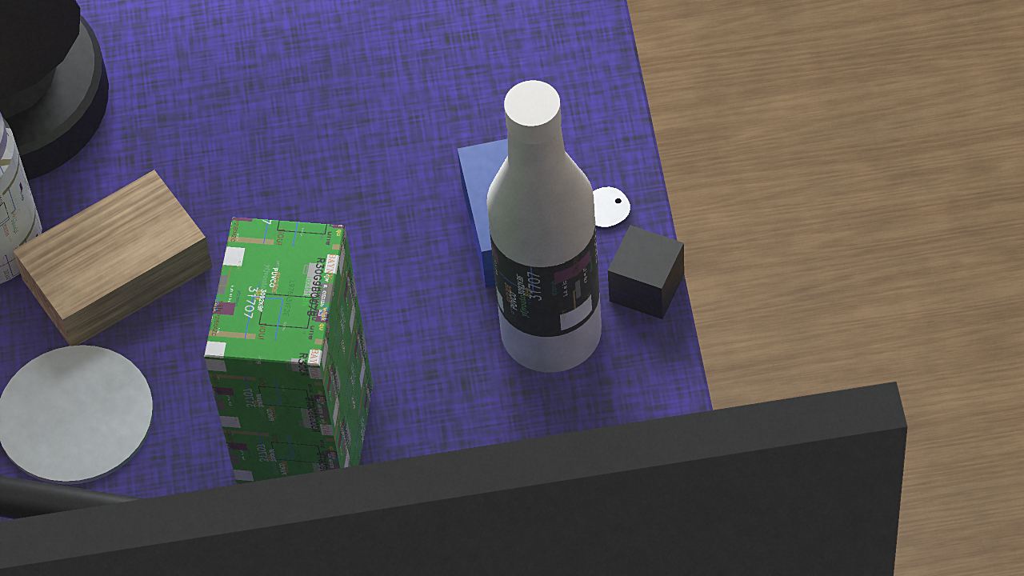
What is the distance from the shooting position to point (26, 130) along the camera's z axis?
2021 mm

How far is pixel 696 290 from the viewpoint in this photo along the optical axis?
121.35 inches

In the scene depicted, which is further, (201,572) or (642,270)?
(642,270)

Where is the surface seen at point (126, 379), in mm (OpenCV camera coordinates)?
(-228, 54, 1958)

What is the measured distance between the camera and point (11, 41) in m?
1.947

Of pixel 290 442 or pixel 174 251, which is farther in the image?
pixel 174 251

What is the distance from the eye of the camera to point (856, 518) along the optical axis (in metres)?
1.295

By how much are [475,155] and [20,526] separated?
78.7cm

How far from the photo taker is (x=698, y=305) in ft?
10.083

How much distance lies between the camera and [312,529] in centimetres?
123.7

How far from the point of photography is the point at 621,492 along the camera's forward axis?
1249 mm

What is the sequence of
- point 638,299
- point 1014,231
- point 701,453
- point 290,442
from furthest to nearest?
point 1014,231, point 638,299, point 290,442, point 701,453

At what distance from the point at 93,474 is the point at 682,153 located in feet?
4.355

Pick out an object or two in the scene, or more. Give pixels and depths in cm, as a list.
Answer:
- coaster (75, 414): 194.7 cm
- bottle (543, 239): 183.1 cm

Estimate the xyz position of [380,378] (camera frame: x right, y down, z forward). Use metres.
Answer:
(-0.078, 0.054, 1.954)

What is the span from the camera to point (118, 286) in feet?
6.429

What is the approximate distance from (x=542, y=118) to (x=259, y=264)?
174 millimetres

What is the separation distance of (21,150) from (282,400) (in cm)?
31.6
